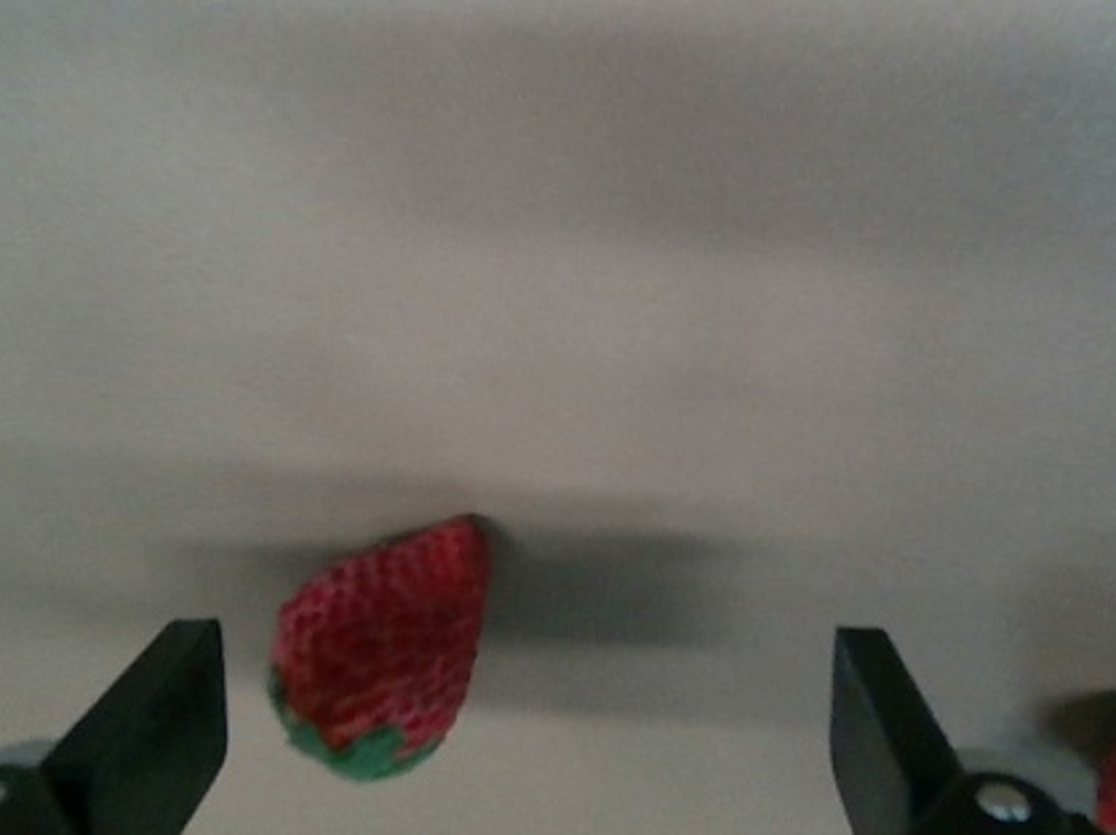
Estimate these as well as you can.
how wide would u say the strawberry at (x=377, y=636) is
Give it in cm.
Roughly 2.8 centimetres.

